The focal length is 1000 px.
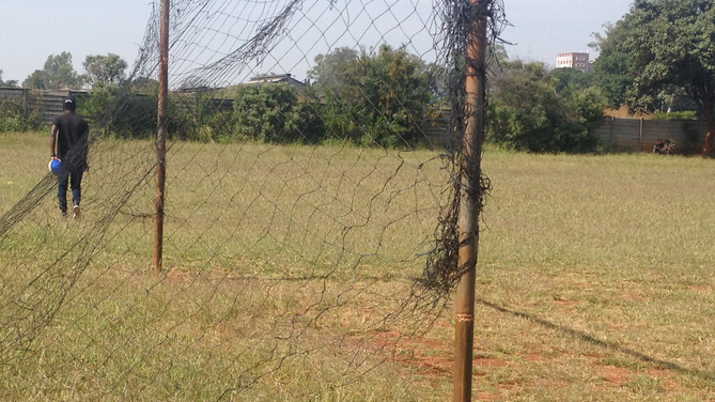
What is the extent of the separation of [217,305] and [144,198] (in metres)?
3.05

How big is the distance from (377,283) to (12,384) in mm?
4156

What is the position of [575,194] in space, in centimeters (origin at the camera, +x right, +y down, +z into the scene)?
(389, -11, 1814)

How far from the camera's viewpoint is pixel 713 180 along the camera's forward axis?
81.0 feet

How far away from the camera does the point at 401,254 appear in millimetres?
9904

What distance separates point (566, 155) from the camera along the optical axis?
32.5m

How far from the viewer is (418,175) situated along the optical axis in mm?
10958

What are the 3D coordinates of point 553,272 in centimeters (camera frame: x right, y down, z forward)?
(183, 67, 945)

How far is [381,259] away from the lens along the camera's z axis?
9325 mm

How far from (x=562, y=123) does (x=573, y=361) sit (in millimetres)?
28818

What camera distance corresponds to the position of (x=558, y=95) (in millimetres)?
34589

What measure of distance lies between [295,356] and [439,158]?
2027mm

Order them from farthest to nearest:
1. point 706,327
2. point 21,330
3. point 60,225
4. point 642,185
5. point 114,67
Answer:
point 642,185, point 114,67, point 60,225, point 706,327, point 21,330

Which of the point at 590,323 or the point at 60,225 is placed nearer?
the point at 590,323

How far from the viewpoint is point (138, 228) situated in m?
10.5

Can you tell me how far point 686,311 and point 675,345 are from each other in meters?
1.17

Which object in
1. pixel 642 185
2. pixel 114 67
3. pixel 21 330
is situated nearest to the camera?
pixel 21 330

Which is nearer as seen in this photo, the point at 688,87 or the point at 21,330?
the point at 21,330

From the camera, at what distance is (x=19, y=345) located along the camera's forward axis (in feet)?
17.4

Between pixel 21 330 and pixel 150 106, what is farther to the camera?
pixel 150 106

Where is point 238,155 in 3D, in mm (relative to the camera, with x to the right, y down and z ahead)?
(-923, -348, 7822)

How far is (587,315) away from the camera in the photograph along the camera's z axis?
758 centimetres

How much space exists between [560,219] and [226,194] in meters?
4.57
